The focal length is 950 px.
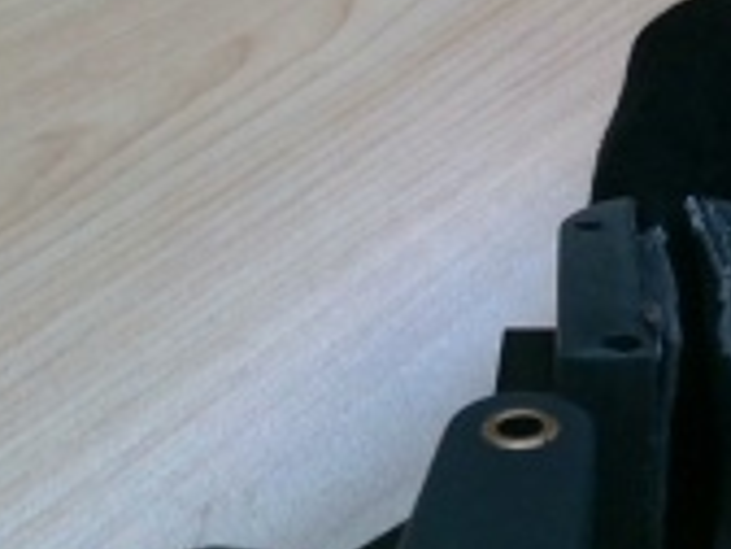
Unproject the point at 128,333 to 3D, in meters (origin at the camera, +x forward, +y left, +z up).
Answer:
(0.197, 0.044, -0.011)

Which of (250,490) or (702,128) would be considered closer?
(702,128)

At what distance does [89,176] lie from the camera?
0.721 ft

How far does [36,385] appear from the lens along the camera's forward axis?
0.191 meters

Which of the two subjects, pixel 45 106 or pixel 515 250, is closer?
pixel 515 250

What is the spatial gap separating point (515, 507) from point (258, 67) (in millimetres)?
192

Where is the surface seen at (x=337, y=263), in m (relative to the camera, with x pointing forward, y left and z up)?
(0.207, 0.005, 0.002)

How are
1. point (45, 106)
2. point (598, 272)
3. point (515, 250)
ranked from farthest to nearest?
1. point (45, 106)
2. point (515, 250)
3. point (598, 272)

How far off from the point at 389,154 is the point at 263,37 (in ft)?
0.163

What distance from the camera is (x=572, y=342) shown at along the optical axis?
0.079 meters

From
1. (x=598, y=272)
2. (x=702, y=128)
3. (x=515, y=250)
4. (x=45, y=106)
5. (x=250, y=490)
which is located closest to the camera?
(x=598, y=272)

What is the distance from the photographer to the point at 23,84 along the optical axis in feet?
0.772

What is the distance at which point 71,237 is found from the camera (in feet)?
0.690

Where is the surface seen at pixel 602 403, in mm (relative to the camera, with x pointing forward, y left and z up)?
(77, -20, -11)

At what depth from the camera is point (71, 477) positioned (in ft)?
0.591

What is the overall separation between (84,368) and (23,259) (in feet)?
0.097

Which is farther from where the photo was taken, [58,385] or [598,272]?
[58,385]

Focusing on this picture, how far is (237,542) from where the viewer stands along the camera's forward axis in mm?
172

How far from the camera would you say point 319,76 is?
0.785 ft

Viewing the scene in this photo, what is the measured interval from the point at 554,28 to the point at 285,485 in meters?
0.145

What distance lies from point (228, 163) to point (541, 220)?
7.1 centimetres

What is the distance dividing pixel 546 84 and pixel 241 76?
75 mm

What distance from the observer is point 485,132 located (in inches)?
9.03
